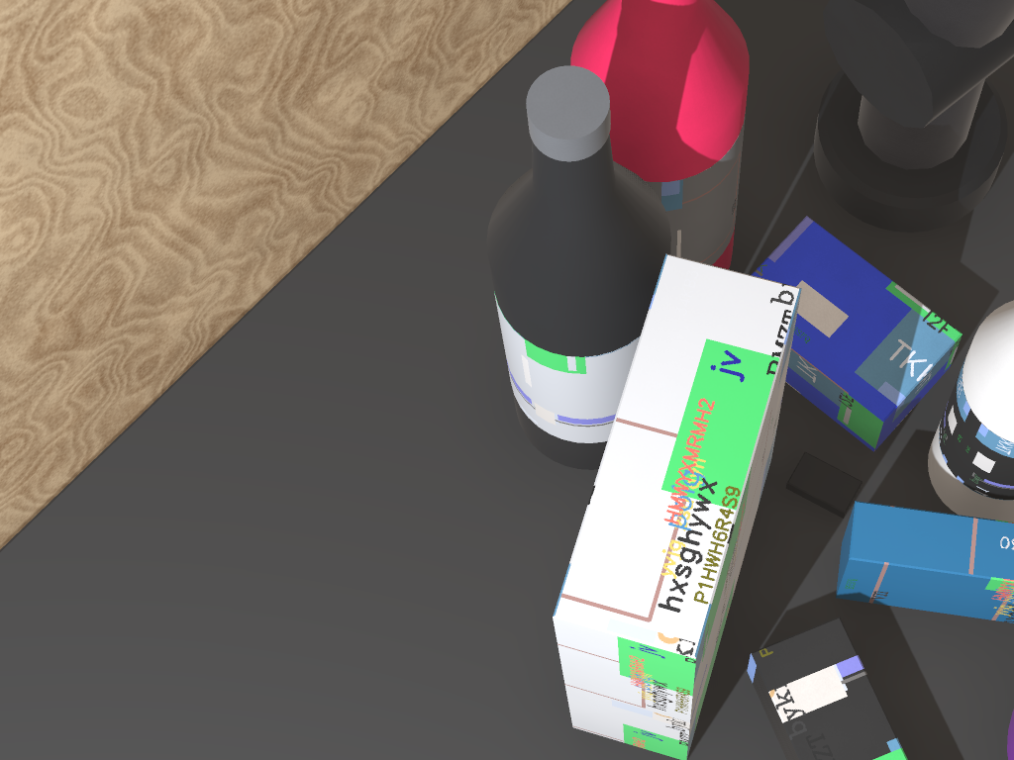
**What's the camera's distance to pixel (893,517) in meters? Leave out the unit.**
0.886

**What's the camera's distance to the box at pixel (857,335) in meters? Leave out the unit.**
0.943

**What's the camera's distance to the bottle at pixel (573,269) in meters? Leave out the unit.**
0.781

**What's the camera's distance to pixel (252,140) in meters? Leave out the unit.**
1.209

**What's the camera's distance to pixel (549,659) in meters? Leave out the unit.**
0.942

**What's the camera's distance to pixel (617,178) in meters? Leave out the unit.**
0.770

